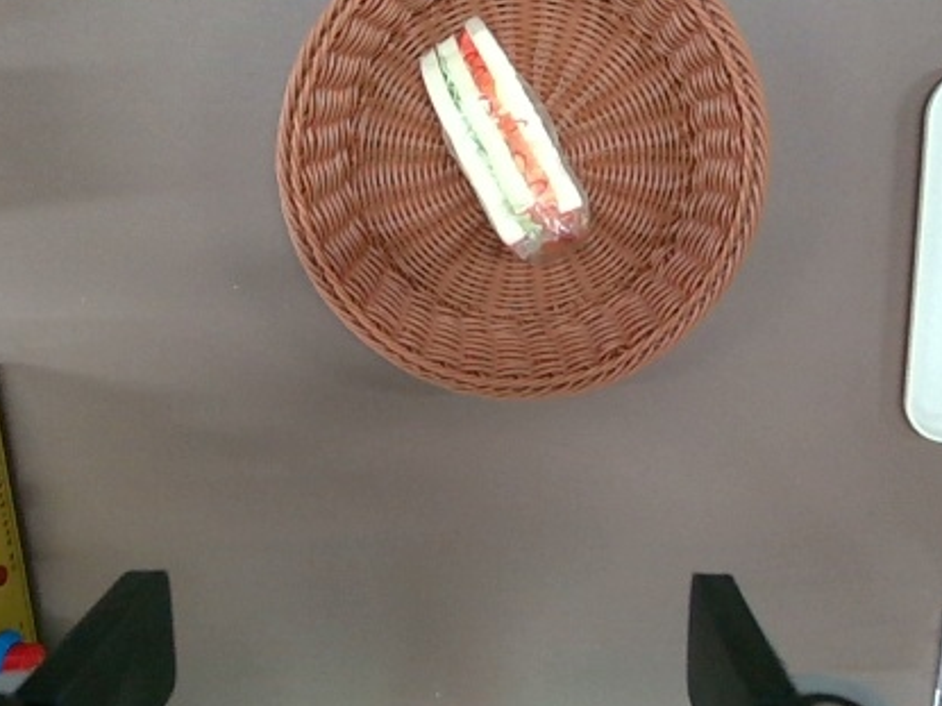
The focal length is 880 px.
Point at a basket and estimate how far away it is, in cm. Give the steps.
Position in the image: (364, 250)
Endpoints: (278, 150), (766, 150)
Span in pixels = 766 - 278 = 488 px
True span ≈ 29.0 cm
Distance = focal length * true span / span in pixels = 880 * 29.0 / 488 = 52.3 cm
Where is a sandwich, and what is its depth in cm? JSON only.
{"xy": [502, 141], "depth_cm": 47.8}
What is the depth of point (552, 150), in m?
0.469
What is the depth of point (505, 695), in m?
0.692
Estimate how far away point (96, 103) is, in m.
0.561
